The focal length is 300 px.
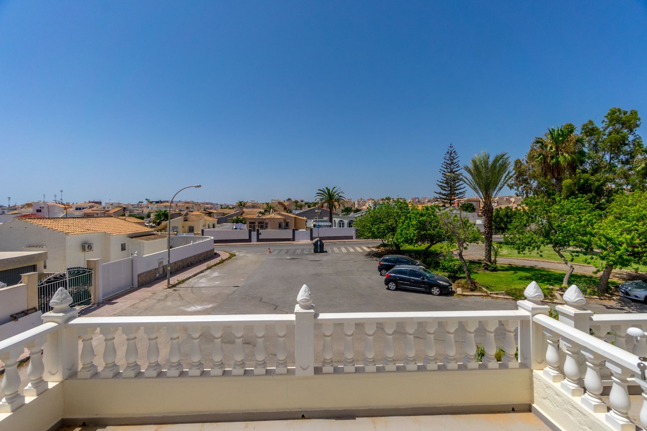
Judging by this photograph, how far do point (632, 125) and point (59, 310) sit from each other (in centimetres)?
4622

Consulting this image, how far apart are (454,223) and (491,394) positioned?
55.6 feet

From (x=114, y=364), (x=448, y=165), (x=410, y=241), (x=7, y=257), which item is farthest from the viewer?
(x=448, y=165)

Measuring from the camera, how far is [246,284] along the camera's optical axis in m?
19.5

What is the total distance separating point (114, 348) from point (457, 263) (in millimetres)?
21927

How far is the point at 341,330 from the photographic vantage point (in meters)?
10.6

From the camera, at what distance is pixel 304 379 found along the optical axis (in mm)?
3449

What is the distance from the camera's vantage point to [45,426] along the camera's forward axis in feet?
10.4

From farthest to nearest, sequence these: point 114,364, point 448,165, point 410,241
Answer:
1. point 448,165
2. point 410,241
3. point 114,364

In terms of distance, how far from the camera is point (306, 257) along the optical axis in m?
32.4

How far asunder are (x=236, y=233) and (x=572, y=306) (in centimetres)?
4816

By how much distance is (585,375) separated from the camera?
305 centimetres

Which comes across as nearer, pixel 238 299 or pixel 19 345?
pixel 19 345

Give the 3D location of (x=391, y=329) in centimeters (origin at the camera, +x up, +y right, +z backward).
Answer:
(-133, 80, -348)

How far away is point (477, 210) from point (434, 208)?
6007 centimetres

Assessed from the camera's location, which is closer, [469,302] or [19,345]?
[19,345]

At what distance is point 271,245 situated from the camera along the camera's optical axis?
45.5m

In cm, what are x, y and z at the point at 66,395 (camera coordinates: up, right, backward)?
(-205, -292, -338)

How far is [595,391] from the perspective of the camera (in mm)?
2779

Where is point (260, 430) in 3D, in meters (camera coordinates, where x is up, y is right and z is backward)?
(-2.31, -0.68, -3.19)

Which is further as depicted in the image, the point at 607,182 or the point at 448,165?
the point at 448,165

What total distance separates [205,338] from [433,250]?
27.0 meters

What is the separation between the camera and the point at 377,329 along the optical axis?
35.8 feet
